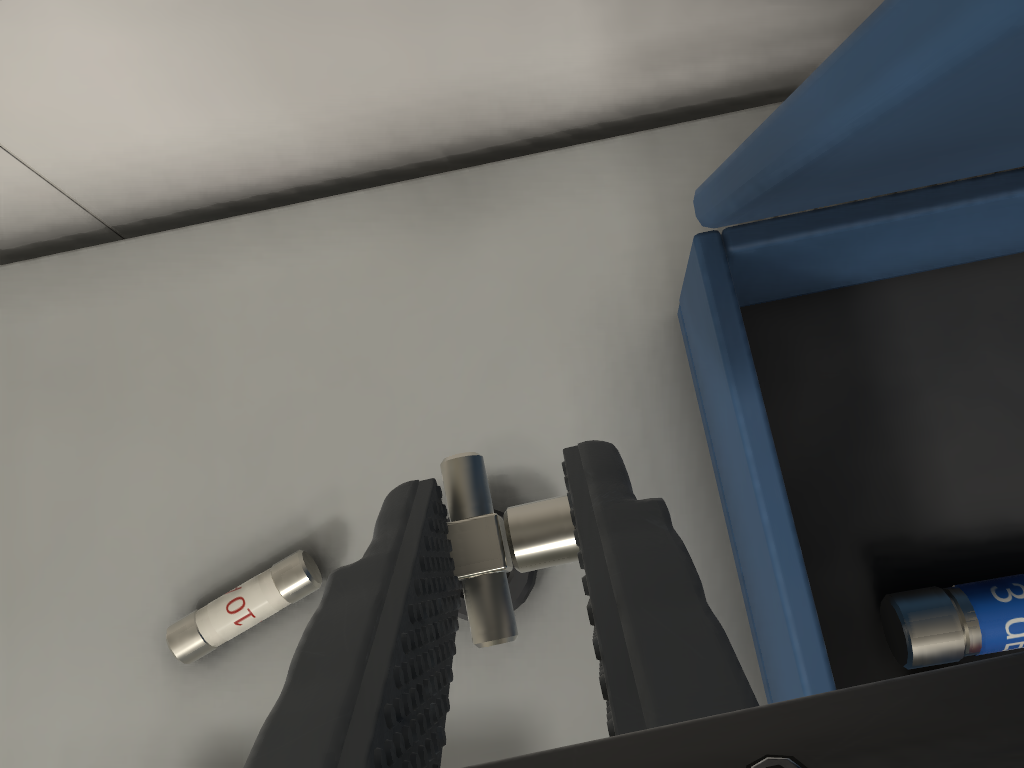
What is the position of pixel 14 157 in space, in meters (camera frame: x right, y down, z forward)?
(-0.170, -0.078, 0.295)

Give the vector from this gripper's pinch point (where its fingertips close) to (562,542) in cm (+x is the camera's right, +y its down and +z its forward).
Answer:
(1.0, 0.5, -0.9)

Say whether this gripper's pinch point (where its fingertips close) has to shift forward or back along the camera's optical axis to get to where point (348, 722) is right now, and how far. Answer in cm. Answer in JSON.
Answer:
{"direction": "back", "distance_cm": 8.2}

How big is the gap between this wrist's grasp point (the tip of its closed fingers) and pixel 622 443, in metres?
0.114

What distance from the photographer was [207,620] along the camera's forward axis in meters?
0.278

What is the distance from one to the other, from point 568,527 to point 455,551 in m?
0.024

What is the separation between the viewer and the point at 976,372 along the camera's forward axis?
272mm

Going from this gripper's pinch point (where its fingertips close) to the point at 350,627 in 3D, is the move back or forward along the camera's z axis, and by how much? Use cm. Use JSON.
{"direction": "back", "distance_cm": 6.1}

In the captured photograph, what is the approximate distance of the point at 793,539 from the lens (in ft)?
0.706

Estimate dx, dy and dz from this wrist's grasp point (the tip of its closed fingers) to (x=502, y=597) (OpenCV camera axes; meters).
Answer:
(-0.002, 0.016, -0.007)

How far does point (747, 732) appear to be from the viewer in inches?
2.68

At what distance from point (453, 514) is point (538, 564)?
0.021m

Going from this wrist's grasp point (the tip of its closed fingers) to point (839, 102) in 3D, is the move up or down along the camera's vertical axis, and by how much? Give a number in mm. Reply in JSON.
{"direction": "up", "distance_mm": 64}

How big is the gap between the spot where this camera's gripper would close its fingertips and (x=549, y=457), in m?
0.110

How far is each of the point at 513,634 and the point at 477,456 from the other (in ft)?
0.123

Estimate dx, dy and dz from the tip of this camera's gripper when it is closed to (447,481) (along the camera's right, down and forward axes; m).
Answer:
(-0.014, -0.007, 0.000)

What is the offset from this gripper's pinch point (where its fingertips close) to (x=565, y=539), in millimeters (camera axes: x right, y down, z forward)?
(11, 4, -9)

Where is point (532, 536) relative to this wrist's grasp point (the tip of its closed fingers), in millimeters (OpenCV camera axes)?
(4, 3, -8)

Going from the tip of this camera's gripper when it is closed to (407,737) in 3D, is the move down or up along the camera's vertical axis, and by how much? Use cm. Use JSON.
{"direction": "down", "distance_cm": 1.8}

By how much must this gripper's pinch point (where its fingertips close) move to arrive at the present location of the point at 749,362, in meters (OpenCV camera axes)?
(0.063, -0.033, 0.044)
